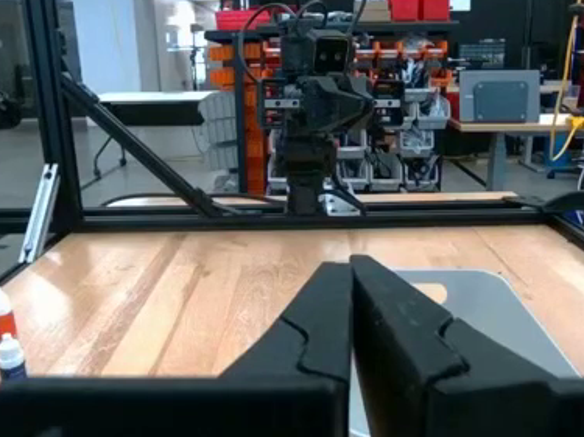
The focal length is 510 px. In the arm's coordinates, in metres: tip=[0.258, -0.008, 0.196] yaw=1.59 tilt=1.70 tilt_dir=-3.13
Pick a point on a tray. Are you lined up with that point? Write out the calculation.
Tray: pixel (508, 316)
Going straight down, the gripper lands: below the picture
Error right in the picture ≈ 0.137 m
Error up in the picture ≈ 0.228 m
Picture right, in the arm's axes = (cos(yaw), sin(yaw)) = (cos(1.59), sin(1.59)) = (-0.019, 1.000)
Picture up, in the arm's axes = (-sin(yaw), cos(yaw)) = (-1.000, -0.019)
Move = error right * picture right + error up * picture up = 0.137 * (-0.019, 1.000) + 0.228 * (-1.000, -0.019) = (-0.231, 0.133) m
Goal = tip + move = (0.258, -0.008) + (-0.231, 0.133) = (0.027, 0.125) m
Length of the move = sqrt((-0.231)^2 + 0.133^2) = 0.267 m
Lined up (within 0.02 m)? 0.267 >= 0.02, so no
